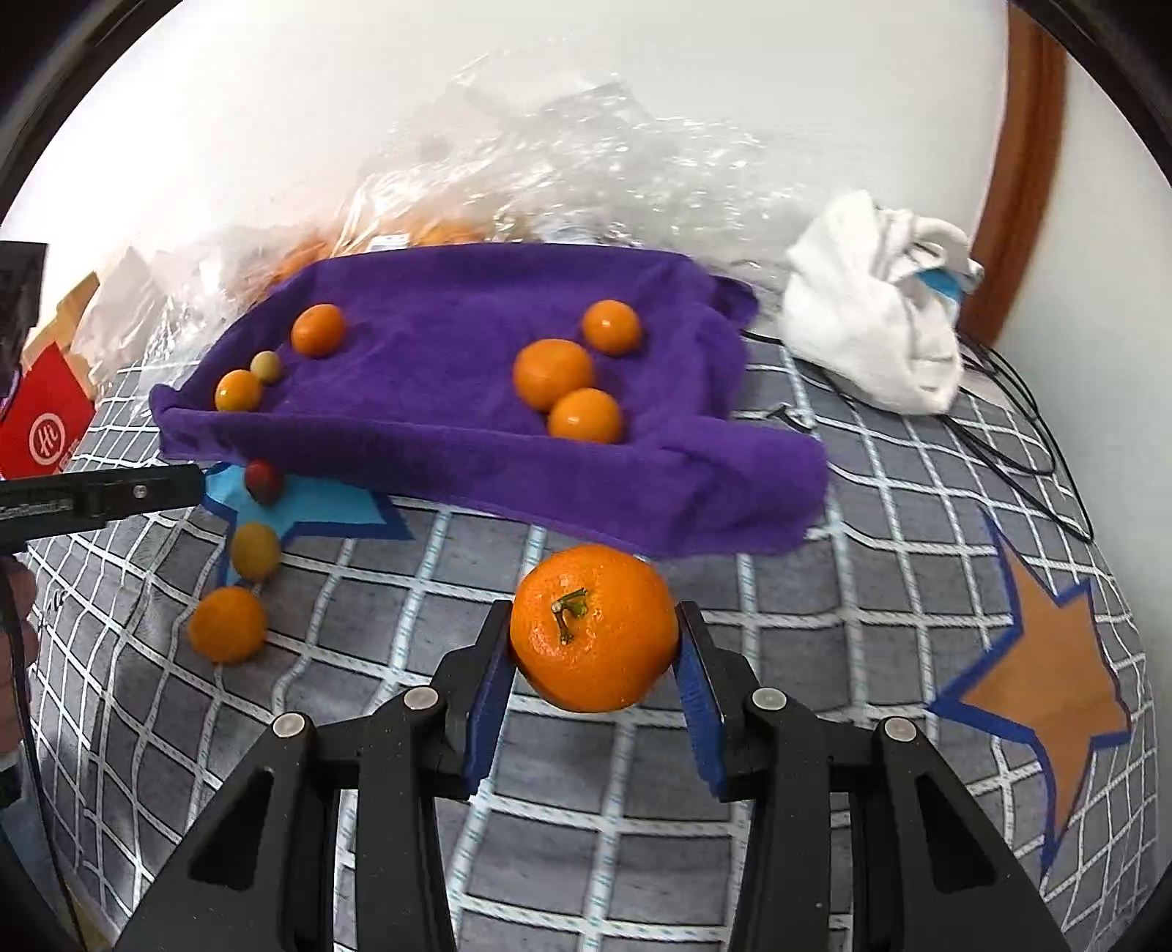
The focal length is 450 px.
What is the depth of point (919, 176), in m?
0.295
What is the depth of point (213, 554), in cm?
17.3
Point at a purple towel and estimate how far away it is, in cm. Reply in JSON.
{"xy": [417, 408], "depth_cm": 22.9}
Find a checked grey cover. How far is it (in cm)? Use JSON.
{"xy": [592, 841], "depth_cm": 11.1}
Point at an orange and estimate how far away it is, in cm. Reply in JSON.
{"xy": [592, 626], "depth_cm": 9.6}
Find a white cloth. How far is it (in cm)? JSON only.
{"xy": [861, 312], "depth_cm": 20.7}
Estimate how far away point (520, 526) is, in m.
0.187
